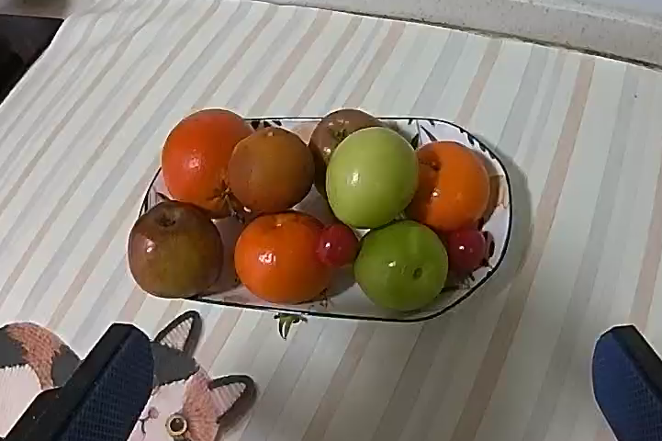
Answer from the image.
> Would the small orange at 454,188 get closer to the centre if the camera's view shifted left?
no
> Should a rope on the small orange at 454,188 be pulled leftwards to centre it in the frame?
yes
